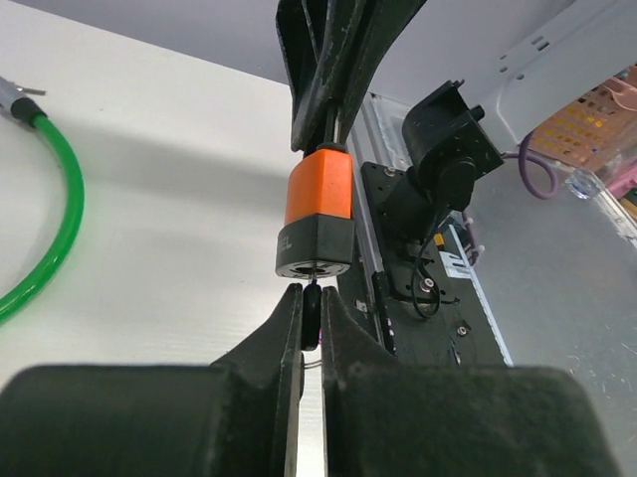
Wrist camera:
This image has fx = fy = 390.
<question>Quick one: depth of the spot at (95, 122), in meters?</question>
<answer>0.373m.</answer>
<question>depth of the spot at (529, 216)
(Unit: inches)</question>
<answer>22.6in.</answer>
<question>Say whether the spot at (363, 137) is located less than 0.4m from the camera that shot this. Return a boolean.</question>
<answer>False</answer>
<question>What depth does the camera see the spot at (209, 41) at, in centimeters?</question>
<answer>55.7cm.</answer>
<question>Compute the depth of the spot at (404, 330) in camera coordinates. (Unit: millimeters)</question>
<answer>347mm.</answer>
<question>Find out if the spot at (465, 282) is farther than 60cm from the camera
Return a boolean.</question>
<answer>False</answer>
